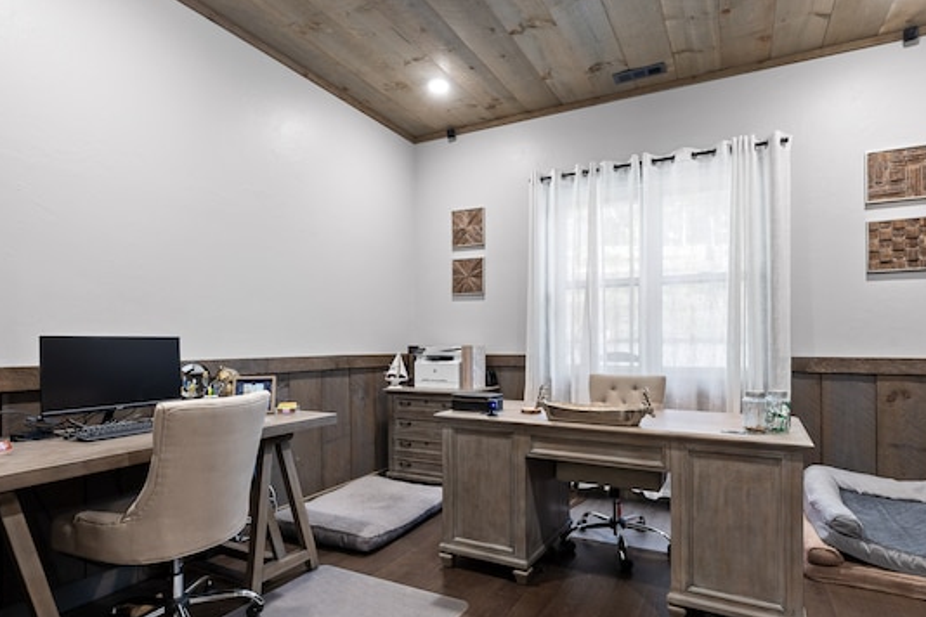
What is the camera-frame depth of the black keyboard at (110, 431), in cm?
207.3
